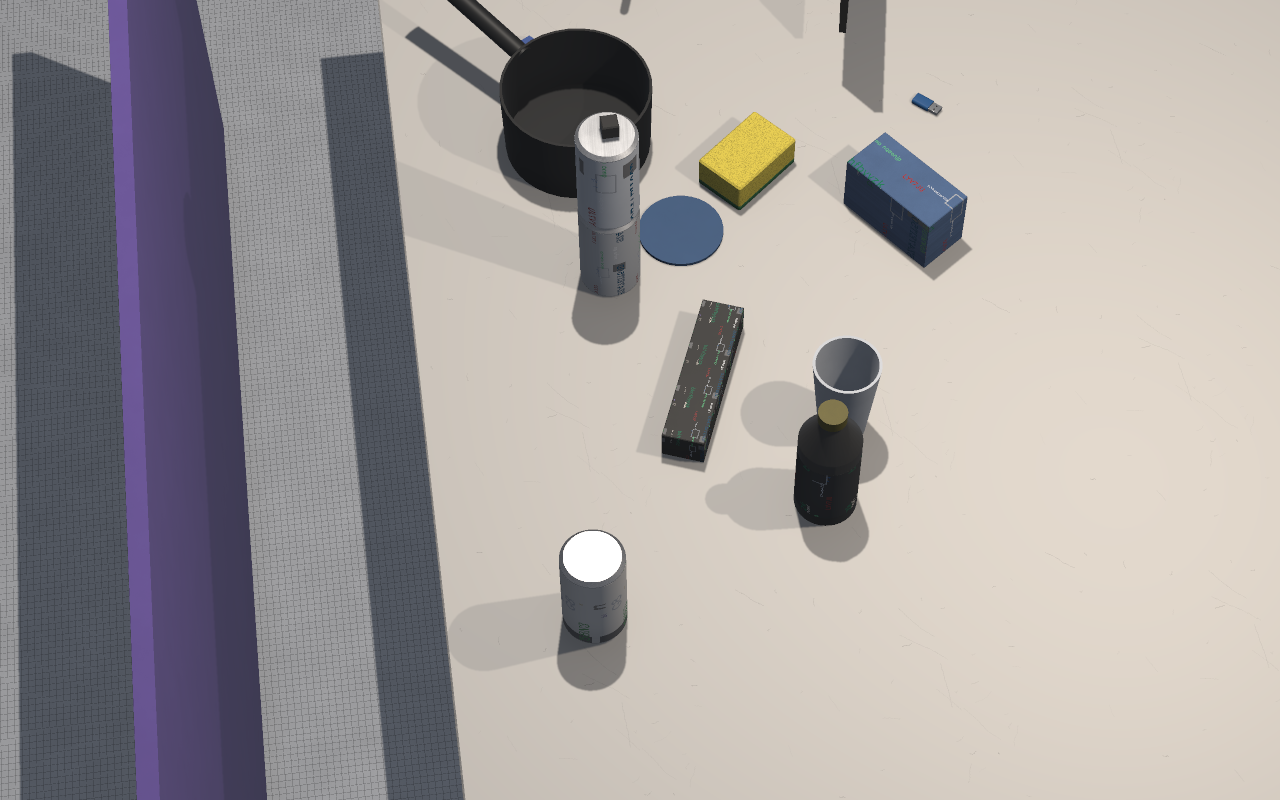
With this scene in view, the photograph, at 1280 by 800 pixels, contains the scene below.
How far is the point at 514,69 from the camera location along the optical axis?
3.08m

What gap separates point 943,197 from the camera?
2.98m

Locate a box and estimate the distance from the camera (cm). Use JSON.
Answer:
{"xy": [904, 199], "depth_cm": 298.0}

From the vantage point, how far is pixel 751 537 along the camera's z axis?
9.308 feet

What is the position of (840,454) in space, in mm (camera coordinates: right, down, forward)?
(200, 54, 2743)

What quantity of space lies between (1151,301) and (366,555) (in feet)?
3.95

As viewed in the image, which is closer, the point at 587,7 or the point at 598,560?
the point at 598,560

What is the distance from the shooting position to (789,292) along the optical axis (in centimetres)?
300.6

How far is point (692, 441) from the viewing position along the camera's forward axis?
2.86m

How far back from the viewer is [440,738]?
139.76 inches

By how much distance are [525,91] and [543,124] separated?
43mm

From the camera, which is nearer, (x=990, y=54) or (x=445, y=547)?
(x=445, y=547)

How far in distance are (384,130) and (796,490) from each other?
4.815ft

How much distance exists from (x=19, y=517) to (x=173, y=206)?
29.36 inches

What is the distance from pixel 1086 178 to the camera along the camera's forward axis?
10.134ft

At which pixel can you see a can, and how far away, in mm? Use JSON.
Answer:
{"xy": [607, 173], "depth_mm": 2819}

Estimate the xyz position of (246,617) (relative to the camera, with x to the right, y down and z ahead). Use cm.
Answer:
(-50.3, 27.8, 351.2)

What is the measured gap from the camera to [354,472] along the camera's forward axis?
3.77 meters

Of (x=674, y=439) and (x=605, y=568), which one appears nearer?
(x=605, y=568)
